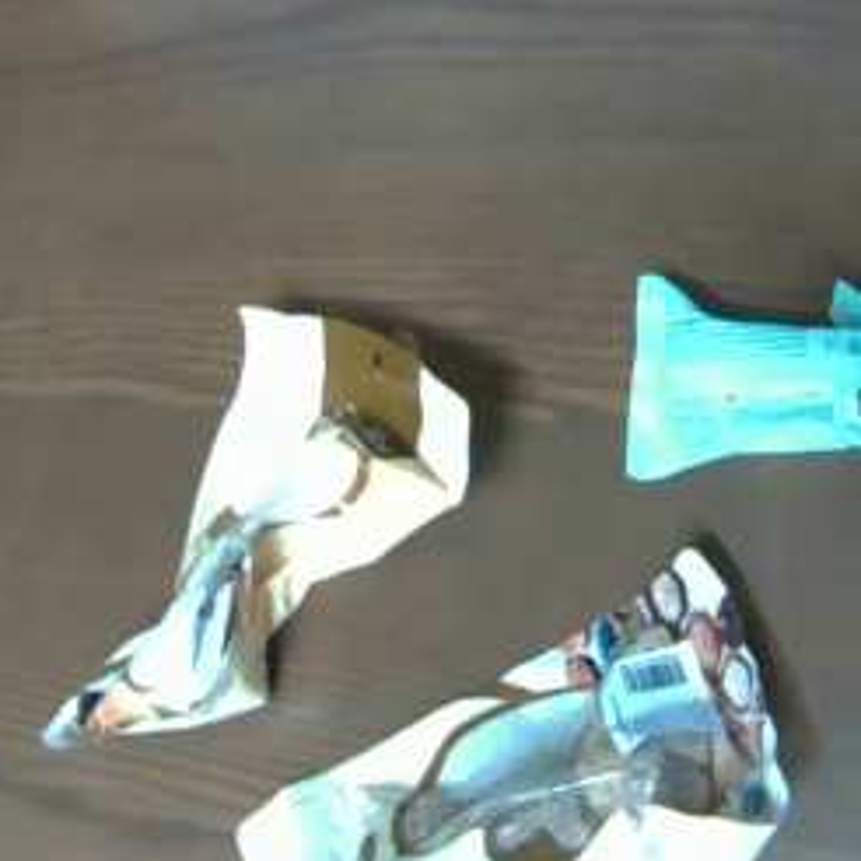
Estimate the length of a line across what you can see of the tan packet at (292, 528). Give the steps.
True size ≈ 17.9 cm
Edges: (202, 723), (383, 336)
Size in the image = √((383 - 202)² + (723 - 336)²) = 427 px
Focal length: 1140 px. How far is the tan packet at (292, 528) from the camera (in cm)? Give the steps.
Distance = focal length · true size / size in the image = 1140 · 17.9 / 427 = 47.8 cm
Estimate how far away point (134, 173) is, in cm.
64.8
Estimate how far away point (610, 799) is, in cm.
41.7
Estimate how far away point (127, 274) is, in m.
0.620
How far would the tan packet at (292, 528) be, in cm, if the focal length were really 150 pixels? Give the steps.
Distance = focal length · true size / size in the image = 150 · 17.9 / 427 = 6.3 cm
